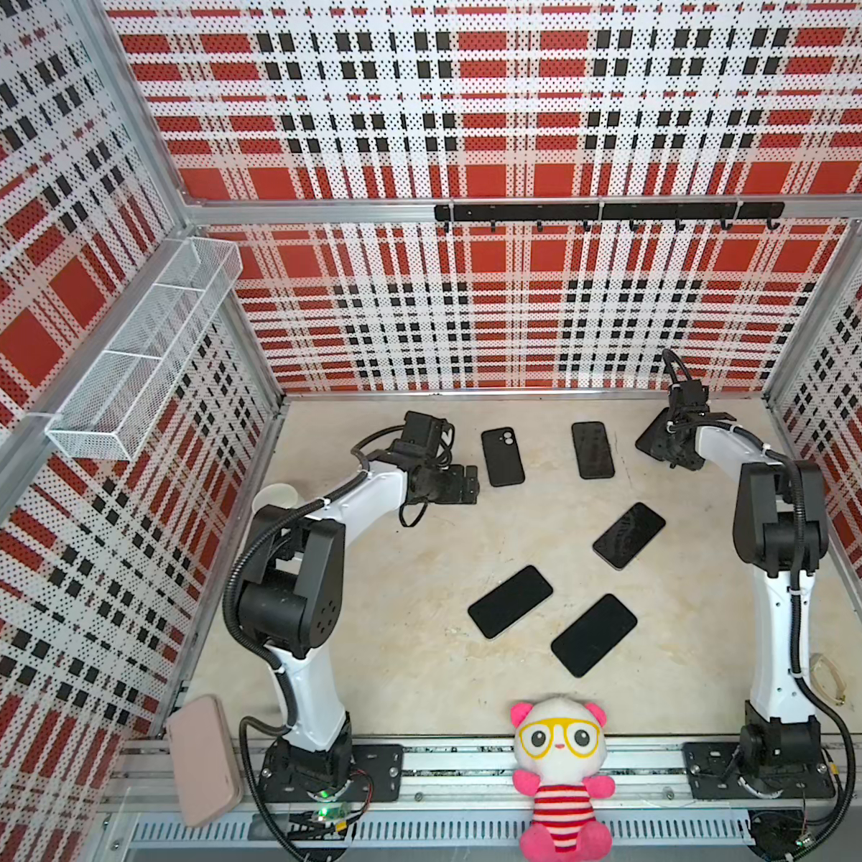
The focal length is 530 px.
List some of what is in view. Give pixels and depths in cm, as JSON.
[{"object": "black phone", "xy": [527, 587], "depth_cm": 93.0}, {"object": "black phone", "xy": [606, 620], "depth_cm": 89.5}, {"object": "pink panda plush toy", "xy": [559, 745], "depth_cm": 70.2}, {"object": "black phone case", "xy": [505, 465], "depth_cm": 110.0}]
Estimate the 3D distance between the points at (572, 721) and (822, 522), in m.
0.419
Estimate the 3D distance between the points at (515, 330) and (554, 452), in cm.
28.5
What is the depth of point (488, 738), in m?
0.782
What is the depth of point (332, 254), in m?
0.996
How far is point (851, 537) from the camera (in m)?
1.010
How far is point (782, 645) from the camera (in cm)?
64.4
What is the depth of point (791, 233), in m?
0.969
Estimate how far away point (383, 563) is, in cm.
95.7
